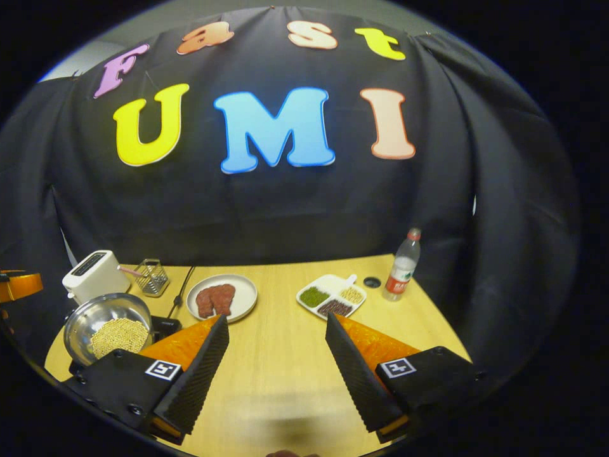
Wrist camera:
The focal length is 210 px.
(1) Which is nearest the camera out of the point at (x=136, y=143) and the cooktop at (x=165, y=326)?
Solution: The cooktop at (x=165, y=326)
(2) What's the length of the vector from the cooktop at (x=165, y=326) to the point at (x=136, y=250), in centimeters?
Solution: Roughly 48.3cm
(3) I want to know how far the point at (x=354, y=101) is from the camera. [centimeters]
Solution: Roughly 54.6cm
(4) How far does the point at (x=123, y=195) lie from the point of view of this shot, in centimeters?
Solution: Roughly 52.9cm
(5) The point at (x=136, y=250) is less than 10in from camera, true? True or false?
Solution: False
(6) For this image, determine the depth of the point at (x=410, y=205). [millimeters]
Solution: Roughly 702mm
